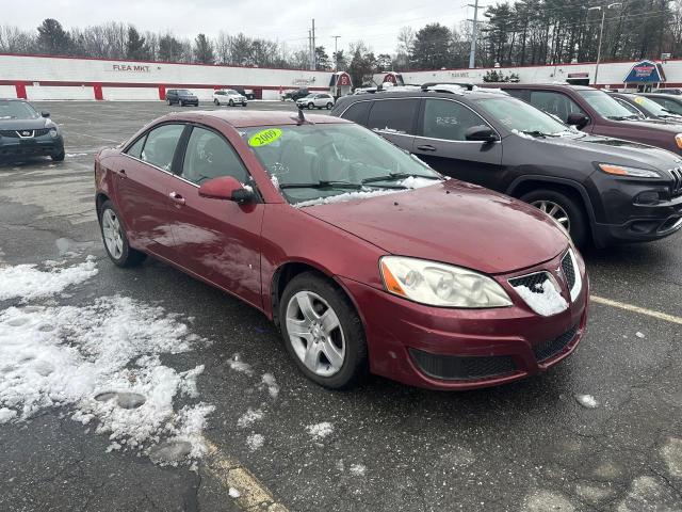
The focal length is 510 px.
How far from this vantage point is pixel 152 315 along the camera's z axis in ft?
13.1

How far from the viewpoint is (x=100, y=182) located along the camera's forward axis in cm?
510

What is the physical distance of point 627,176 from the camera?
4836 mm

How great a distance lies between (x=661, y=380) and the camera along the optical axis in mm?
3113

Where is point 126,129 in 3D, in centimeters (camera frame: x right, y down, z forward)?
(-908, -534, 2178)

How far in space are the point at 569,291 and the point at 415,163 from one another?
5.82 ft

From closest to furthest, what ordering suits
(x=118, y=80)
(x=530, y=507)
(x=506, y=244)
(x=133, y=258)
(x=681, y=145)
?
1. (x=530, y=507)
2. (x=506, y=244)
3. (x=133, y=258)
4. (x=681, y=145)
5. (x=118, y=80)

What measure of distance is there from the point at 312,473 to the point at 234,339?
57.2 inches

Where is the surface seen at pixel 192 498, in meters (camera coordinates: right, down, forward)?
(-0.64, 1.05, 2.23)

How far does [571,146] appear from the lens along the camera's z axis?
17.3 feet

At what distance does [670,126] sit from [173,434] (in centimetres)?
845

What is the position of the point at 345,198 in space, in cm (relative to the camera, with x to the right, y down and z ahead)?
(3, -36, 328)

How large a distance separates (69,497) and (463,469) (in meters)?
1.76

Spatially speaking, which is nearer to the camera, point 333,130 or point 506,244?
point 506,244

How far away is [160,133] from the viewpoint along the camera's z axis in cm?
450

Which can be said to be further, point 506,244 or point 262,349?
point 262,349

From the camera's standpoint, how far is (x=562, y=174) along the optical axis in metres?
5.14

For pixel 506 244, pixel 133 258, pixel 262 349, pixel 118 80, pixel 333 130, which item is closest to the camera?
pixel 506 244

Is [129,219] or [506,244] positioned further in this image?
[129,219]

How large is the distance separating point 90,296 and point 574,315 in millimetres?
3744

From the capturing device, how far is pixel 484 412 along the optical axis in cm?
281

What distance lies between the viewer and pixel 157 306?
13.6 feet

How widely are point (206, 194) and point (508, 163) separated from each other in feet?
11.4
